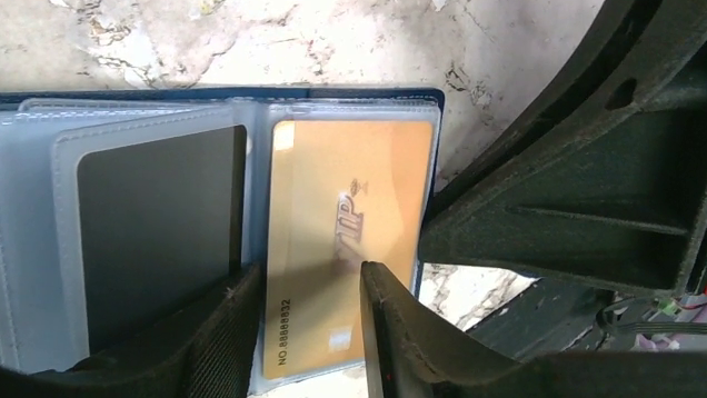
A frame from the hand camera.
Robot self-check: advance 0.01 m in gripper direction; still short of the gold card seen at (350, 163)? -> Yep
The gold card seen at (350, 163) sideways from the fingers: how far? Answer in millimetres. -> Right: 13 mm
